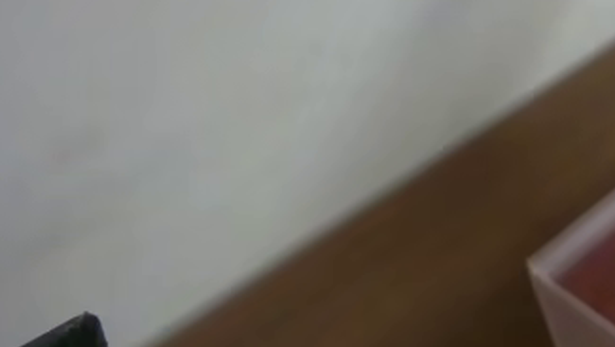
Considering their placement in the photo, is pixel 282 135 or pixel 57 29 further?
pixel 282 135

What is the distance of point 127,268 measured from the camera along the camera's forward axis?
1.686 ft

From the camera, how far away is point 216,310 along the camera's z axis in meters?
0.544

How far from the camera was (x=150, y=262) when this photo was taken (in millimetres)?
518

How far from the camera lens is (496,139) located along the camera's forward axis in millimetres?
541

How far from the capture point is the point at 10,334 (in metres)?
0.505

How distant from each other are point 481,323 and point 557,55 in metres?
0.306

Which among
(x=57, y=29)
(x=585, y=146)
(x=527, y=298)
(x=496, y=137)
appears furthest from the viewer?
(x=496, y=137)

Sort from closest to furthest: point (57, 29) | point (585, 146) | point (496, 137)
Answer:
point (57, 29) < point (585, 146) < point (496, 137)

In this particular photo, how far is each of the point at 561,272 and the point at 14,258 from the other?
38.5 centimetres

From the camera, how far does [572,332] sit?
271 mm

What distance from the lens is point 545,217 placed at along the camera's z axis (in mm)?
433

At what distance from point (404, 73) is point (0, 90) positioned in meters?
0.296

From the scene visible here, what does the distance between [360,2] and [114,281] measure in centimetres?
29.1

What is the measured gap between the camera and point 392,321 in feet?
1.414

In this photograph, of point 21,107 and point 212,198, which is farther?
point 212,198

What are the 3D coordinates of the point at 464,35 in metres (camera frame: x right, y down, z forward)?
(0.140, -0.123, 0.528)

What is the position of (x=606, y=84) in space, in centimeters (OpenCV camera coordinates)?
(27.5, -8.1, 52.7)

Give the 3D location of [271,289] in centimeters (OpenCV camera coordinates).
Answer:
(-2.7, 9.4, 52.7)

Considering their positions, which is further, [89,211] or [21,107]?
[89,211]

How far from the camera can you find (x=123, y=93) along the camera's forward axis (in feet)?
1.522

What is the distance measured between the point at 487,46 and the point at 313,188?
203 mm

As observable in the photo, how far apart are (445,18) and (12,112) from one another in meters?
0.335
